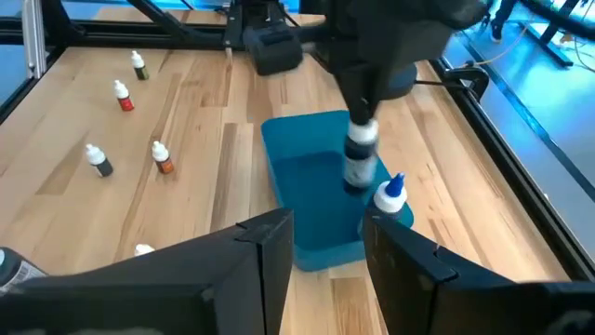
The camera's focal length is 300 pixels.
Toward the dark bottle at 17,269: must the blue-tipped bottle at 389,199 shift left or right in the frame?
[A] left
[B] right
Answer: [A] left
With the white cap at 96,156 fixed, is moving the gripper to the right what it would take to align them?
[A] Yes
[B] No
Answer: [B] No
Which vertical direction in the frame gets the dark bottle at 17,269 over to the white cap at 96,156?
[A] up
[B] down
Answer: [A] up
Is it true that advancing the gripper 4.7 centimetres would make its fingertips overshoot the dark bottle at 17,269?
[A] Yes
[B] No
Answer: [B] No
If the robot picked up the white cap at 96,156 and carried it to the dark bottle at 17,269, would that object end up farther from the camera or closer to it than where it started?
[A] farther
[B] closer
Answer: [B] closer
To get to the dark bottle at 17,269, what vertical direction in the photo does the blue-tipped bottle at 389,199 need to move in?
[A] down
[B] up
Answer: [A] down
